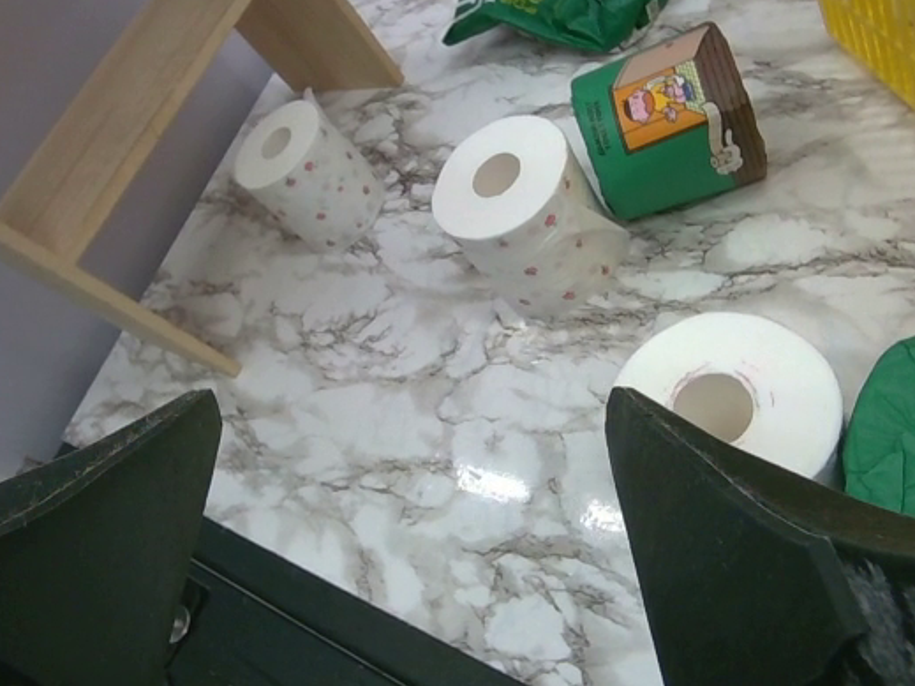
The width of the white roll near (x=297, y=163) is 10.2 cm.
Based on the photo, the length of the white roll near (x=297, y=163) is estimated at 15.0 cm.
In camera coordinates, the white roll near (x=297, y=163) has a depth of 63.5 cm.
